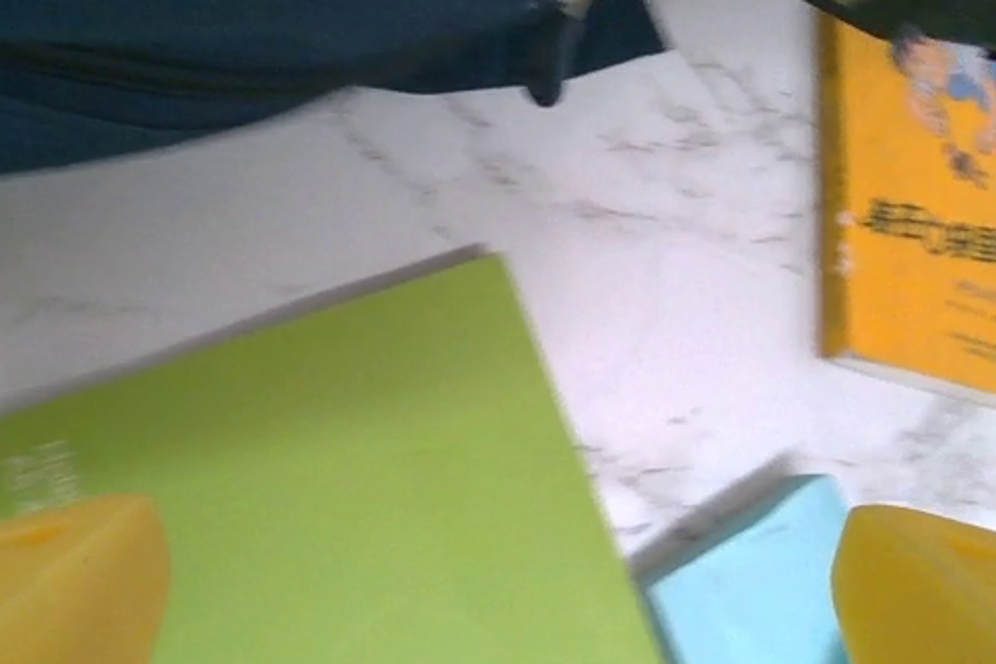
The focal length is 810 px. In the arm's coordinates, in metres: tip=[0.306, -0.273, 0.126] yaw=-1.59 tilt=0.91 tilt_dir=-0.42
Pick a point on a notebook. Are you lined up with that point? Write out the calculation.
Notebook: at (310, 520)
Spot straight below the gripper: (289, 539)
Offset right in the image ≈ 0.005 m
Offset up in the image ≈ 0.004 m
Image right, in the arm's axes = (cos(yaw), sin(yaw)) = (cos(-1.59), sin(-1.59)) = (-0.019, -1.000)
Image up, in the arm's axes = (-sin(yaw), cos(yaw)) = (1.000, -0.019)
Move = offset right * image right + offset up * image up = 0.005 * (-0.019, -1.000) + 0.004 * (1.000, -0.019) = (0.004, -0.005) m
Goal = tip + move = (0.306, -0.273) + (0.004, -0.005) = (0.310, -0.278) m
Distance to move = sqrt(0.004^2 + (-0.005)^2) = 0.006 m
Lined up (within 0.02 m)? 0.006 < 0.02, so yes
